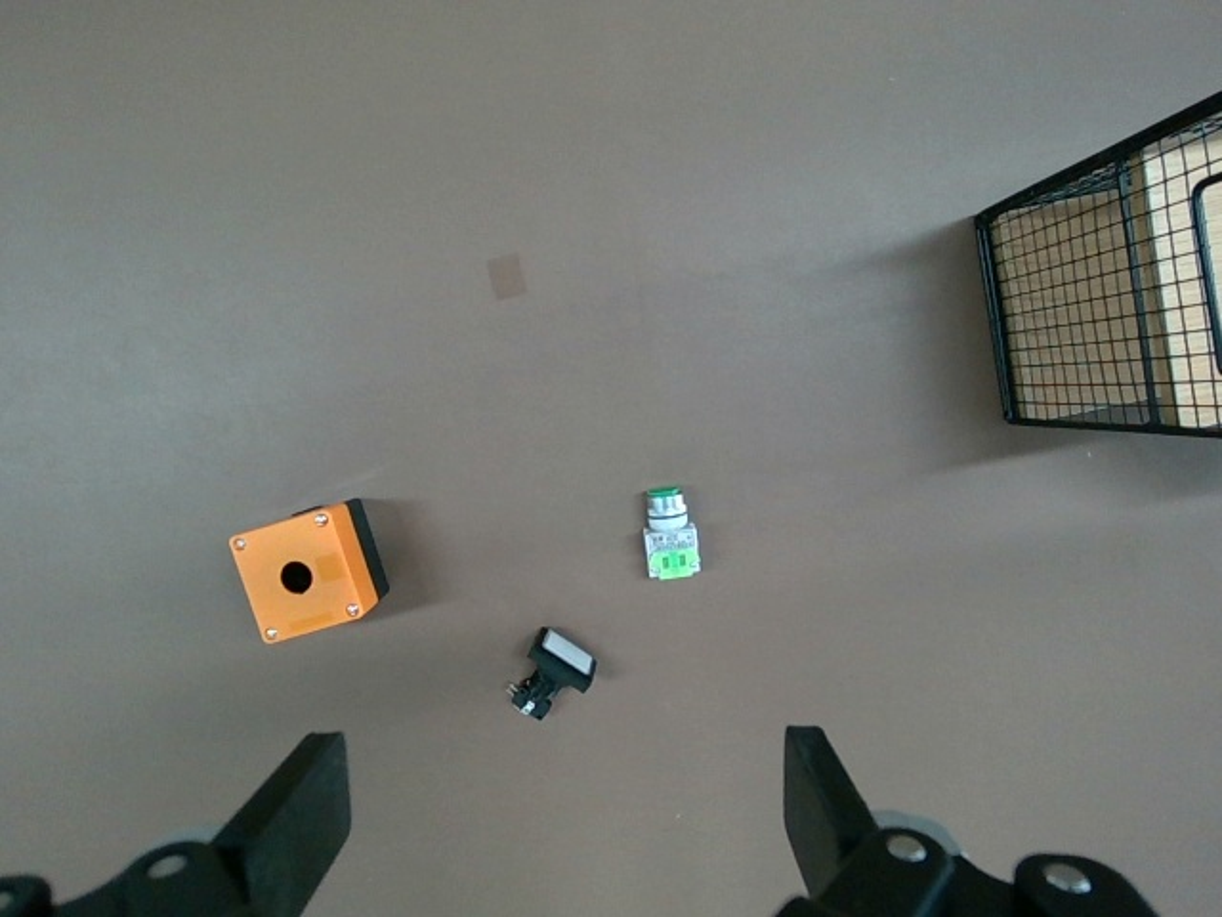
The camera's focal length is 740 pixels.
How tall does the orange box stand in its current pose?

0.063 m

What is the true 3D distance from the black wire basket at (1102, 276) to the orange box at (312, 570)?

0.531 m

